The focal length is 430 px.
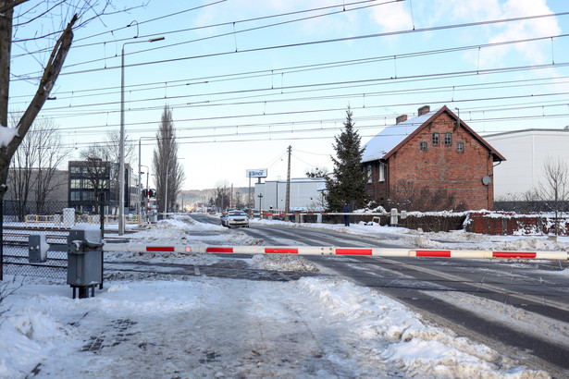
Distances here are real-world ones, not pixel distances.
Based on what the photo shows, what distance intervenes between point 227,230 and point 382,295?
22.7 metres

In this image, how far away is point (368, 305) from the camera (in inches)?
250

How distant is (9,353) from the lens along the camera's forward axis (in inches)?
158

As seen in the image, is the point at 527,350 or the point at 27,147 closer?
the point at 527,350

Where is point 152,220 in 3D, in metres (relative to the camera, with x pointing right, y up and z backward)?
(-12.19, -2.86, -39.22)

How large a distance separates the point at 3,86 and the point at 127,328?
310 cm

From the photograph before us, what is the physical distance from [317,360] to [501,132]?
79660 mm

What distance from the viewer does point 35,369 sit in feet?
12.8

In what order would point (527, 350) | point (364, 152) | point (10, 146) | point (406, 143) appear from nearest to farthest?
point (10, 146) → point (527, 350) → point (406, 143) → point (364, 152)

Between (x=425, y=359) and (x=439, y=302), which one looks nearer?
(x=425, y=359)

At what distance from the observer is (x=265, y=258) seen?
511 inches

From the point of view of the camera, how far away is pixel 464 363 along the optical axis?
3965 mm

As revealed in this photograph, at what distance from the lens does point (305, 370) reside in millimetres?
4055

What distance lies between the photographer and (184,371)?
13.1 feet

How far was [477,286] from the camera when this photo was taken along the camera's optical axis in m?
9.05

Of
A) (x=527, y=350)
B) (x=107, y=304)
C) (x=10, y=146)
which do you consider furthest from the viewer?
(x=107, y=304)

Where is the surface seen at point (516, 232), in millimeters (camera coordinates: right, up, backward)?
(13758, -2549, -25219)

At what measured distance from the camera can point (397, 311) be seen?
593 cm

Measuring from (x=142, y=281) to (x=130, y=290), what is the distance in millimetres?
1231

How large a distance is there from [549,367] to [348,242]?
15298 mm

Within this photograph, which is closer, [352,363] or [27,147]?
[352,363]

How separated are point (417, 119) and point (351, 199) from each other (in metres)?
11.6

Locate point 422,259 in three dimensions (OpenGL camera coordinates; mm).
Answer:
(4701, -2382, -14516)
